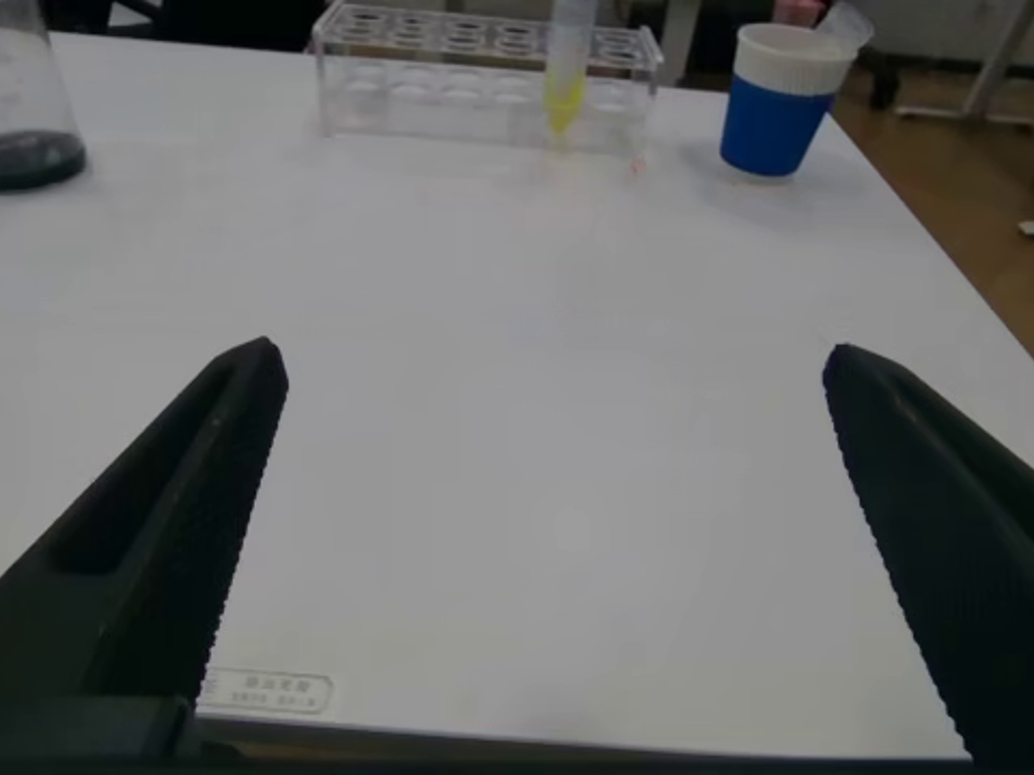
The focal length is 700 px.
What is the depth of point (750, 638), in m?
0.240
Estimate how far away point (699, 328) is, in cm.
36.9
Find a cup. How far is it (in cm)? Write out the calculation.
Position in the image: (793, 61)
Endpoints: (731, 93), (827, 109)
Span in pixels = √((827 - 731)² + (109 - 93)²) = 97 px
True span ≈ 6.3 cm
Depth = focal length × true span / span in pixels = 700 × 6.3 / 97 = 45.5 cm
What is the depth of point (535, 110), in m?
0.520
